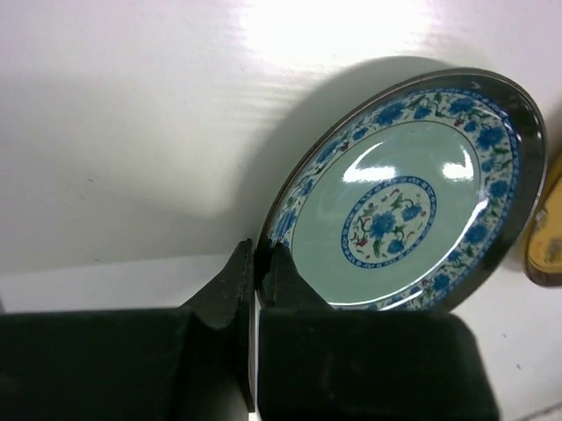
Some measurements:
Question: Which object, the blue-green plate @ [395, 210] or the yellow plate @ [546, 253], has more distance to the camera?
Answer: the yellow plate

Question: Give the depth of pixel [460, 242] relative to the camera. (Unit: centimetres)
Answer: 19.7cm

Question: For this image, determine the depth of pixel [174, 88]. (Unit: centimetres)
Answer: 11.3cm

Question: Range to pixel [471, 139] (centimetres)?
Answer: 16.0cm

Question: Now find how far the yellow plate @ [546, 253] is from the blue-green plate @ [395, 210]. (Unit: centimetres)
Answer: 14.0cm

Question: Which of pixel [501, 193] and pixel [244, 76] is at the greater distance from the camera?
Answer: pixel [501, 193]

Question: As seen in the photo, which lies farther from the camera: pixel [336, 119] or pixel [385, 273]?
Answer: pixel [385, 273]

